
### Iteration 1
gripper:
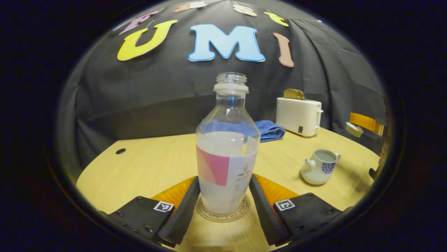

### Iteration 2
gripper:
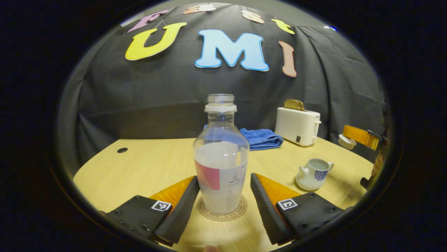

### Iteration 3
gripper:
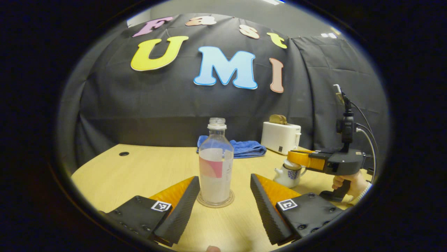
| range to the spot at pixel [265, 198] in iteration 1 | 8.3 centimeters |
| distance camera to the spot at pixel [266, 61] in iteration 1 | 43.7 centimeters |
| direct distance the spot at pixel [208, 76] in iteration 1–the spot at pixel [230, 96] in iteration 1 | 39.5 centimeters |
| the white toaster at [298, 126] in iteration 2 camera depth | 40.3 centimeters |
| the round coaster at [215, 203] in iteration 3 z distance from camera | 19.1 centimeters |
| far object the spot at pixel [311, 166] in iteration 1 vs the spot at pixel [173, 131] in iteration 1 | The spot at pixel [173, 131] in iteration 1 |
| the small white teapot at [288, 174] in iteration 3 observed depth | 24.1 centimeters |
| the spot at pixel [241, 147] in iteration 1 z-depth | 8.8 centimeters |
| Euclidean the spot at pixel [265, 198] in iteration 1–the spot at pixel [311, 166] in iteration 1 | 15.0 centimeters |
